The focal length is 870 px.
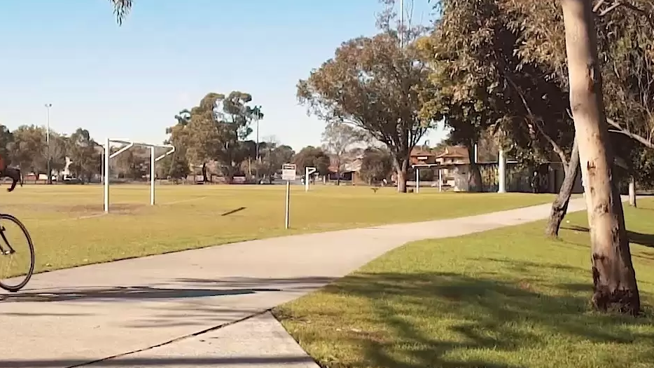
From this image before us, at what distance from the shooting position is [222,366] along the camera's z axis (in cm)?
556

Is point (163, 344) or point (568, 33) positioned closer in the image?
point (163, 344)

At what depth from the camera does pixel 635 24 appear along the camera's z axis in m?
18.3

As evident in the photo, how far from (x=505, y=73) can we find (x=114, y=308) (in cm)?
1886

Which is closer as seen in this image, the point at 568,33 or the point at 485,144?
the point at 568,33

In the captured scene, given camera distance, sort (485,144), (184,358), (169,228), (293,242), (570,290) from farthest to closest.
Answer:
(485,144) > (169,228) > (293,242) > (570,290) > (184,358)

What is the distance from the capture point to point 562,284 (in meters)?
11.3

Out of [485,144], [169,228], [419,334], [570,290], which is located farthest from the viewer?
[485,144]

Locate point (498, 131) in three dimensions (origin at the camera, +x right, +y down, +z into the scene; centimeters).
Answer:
(566, -175, 2980)

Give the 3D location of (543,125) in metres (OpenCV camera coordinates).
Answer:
(6.39, -1.73, 26.70)

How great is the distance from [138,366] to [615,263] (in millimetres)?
5187

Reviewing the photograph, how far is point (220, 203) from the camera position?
1656 inches

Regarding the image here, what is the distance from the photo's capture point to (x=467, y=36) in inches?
936

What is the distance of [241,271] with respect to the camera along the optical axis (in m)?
11.2

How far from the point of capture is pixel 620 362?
6350mm

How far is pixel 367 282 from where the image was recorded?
10.2 meters

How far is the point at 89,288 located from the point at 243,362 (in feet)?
12.4

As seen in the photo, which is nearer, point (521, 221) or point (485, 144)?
point (521, 221)

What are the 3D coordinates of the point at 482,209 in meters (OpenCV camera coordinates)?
(6.97, 1.18, 40.48)

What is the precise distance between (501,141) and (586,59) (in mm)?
22298

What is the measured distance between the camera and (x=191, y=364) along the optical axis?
5584 millimetres

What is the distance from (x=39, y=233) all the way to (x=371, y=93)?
5800 cm

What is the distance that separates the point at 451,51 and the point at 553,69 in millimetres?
4938
